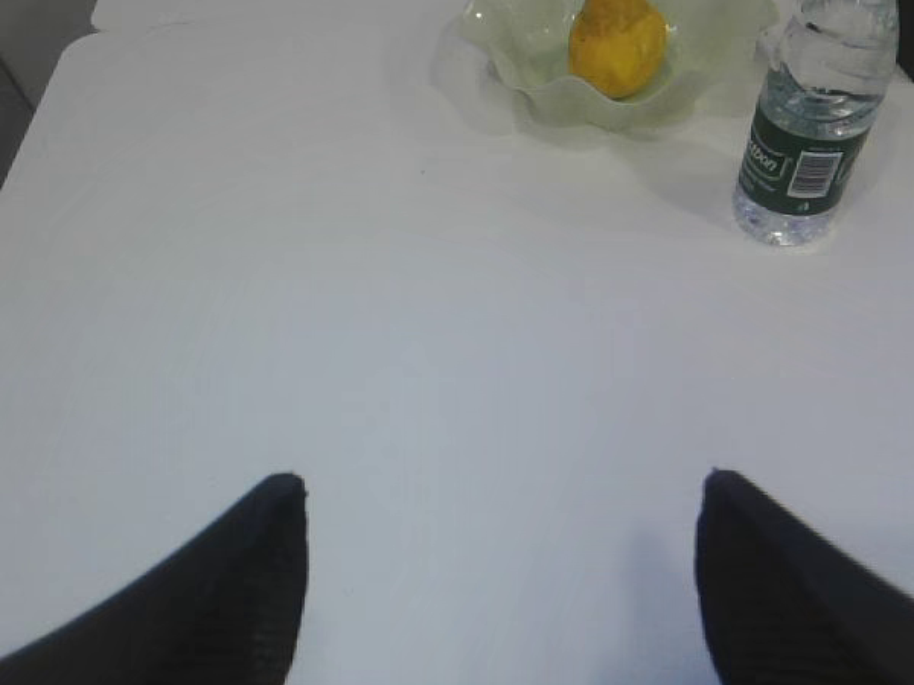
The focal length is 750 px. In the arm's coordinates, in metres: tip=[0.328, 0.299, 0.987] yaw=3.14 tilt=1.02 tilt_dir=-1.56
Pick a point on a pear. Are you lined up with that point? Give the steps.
Pear: pixel (617, 40)
Where the gripper would land if it went straight down: below the picture
Gap right in the picture ~ 0.075 m
Gap up in the picture ~ 0.401 m
Picture right, in the arm's axes = (cos(yaw), sin(yaw)) = (cos(3.14), sin(3.14)) = (-1.000, 0.002)
Picture up, in the arm's axes = (-sin(yaw), cos(yaw)) = (-0.002, -1.000)
Move = gap right * picture right + gap up * picture up = 0.075 * (-1.000, 0.002) + 0.401 * (-0.002, -1.000) = (-0.076, -0.401) m
Target = tip + move = (0.328, 0.299) + (-0.076, -0.401) = (0.252, -0.102) m
Distance to move = sqrt((-0.076)**2 + (-0.401)**2) = 0.408 m
Lined up (within 0.02 m)? 0.408 >= 0.02, so no
